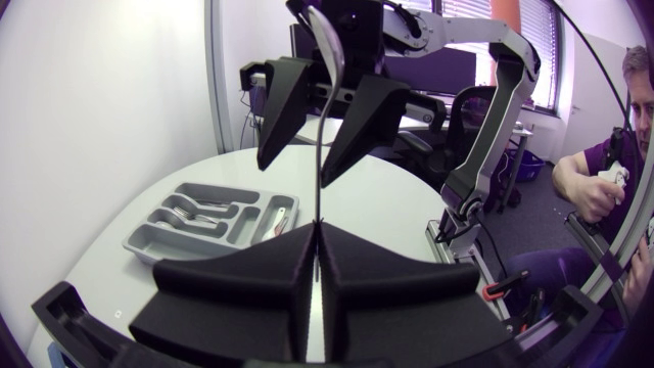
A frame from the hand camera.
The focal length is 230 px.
1 m: is the point at [451, 73] farther than that from the camera? Return a boolean.

True

please estimate depth for the point at [427, 204]
(in meters) Number only.

0.57

Which is the closer of the two, the point at [233, 29] or the point at [194, 111]?

point at [194, 111]

Which is at less depth: the point at [307, 156] or the point at [496, 195]?

point at [307, 156]

Let me check the distance from the point at [496, 195] to the point at [233, 29]. (in meters) Number only.

2.32

Roughly how far is the point at [267, 43] from the point at [307, 156] in the actual scene? (in meters) Number only.

1.47

From this vantage point, how far off is the point at [267, 43]? (in meters) Number only.

1.81

